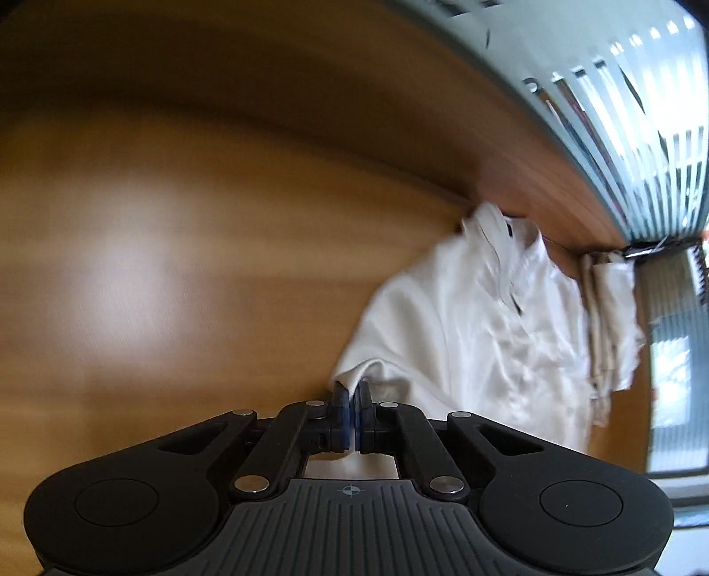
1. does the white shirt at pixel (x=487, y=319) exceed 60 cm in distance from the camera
no
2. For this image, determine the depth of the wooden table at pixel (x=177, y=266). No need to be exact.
Roughly 17 cm.
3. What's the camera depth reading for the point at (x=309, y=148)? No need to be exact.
About 24 cm from the camera.
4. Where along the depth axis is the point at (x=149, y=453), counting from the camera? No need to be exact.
The camera is 6 cm from the point at (x=149, y=453).
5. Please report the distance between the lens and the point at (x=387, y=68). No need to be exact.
It's about 18 cm away.
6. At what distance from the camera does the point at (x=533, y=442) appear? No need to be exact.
Around 7 cm.
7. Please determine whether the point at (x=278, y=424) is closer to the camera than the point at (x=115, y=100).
yes
